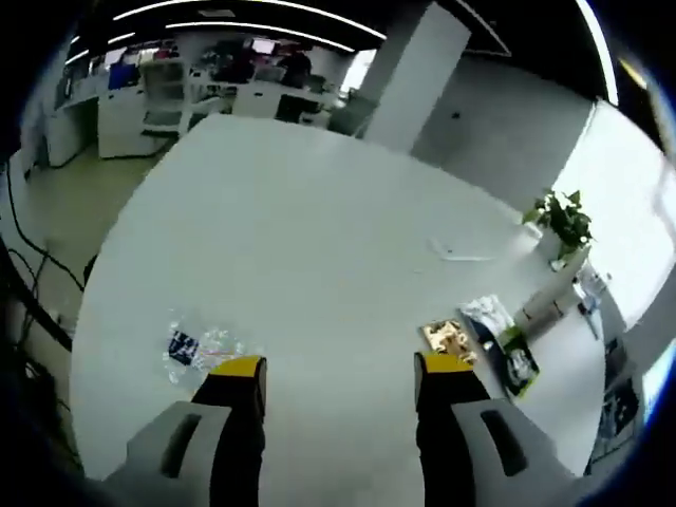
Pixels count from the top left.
Operator: What depth would a depth sensor at the camera report for the point at column 464, row 350, in centimetres? Roughly is fine.
Robot: Roughly 20 centimeters
Operator: Compute the depth of the white packet seen at column 487, row 311 in camera coordinates. (in centimetres) Roughly is fine.
Robot: Roughly 26 centimeters
Operator: Now find how far the point at column 218, row 196 is from the green box seen at column 519, row 365. (in centimetres) Roughly is fine.
Robot: Roughly 46 centimeters
Operator: Determine the distance from the white packet seen at column 487, row 311 to the point at column 398, row 310. (in centimetres) Roughly is fine.
Robot: Roughly 15 centimeters
Operator: dist the point at column 284, row 82 to the point at column 464, row 350, in centimetres? Roughly is fine.
Robot: Roughly 342 centimeters
Operator: For the point at column 464, row 87 and the green box seen at column 519, row 365, how much farther from the camera is the first, in centimetres? Roughly is fine.
Robot: Roughly 203 centimeters
Operator: Is the point at column 284, row 82 less than 400 centimeters away from where the picture was taken? (yes/no)
Robot: Yes
